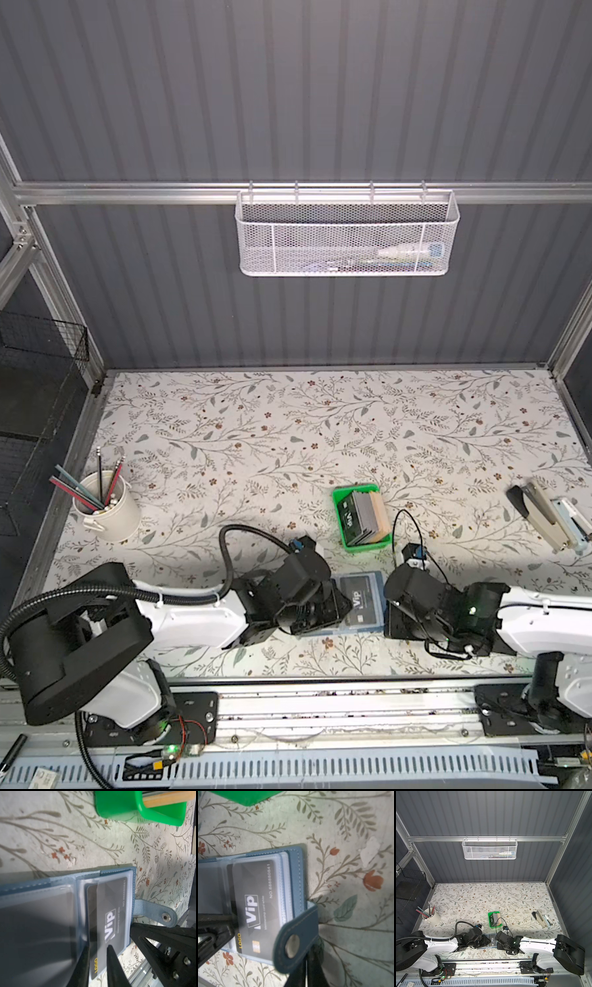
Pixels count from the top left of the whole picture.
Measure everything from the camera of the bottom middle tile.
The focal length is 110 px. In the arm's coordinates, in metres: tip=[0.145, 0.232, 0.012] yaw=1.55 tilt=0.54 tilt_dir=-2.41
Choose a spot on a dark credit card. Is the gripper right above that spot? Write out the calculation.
Dark credit card: at (256, 899)
Spot straight below the gripper: (307, 946)
Error right in the picture ~ -0.044 m
Error up in the picture ~ 0.039 m
Picture right, in the arm's axes = (cos(yaw), sin(yaw)) = (cos(1.55), sin(1.55)) = (0.021, 1.000)
Picture up, in the arm's axes = (-sin(yaw), cos(yaw)) = (-1.000, 0.021)
Move = error right * picture right + error up * picture up = -0.044 * (0.021, 1.000) + 0.039 * (-1.000, 0.021) = (-0.040, -0.043) m
Goal = tip + move = (0.145, 0.232) + (-0.040, -0.043) = (0.105, 0.189) m
Length of the move = sqrt((-0.040)**2 + (-0.043)**2) = 0.059 m
Lined up (within 0.02 m)? 0.059 >= 0.02, so no
